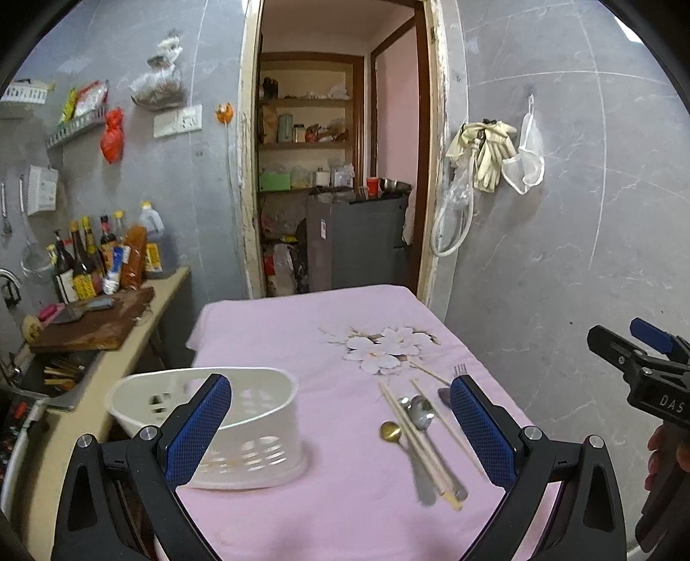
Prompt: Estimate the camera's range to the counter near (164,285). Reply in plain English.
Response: Its depth is about 66.3 centimeters.

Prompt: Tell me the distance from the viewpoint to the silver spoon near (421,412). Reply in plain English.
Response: 31.1 centimeters from the camera.

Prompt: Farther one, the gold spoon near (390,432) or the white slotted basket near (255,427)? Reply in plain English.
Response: That would be the gold spoon.

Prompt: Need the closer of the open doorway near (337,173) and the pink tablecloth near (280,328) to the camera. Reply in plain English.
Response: I'd say the pink tablecloth.

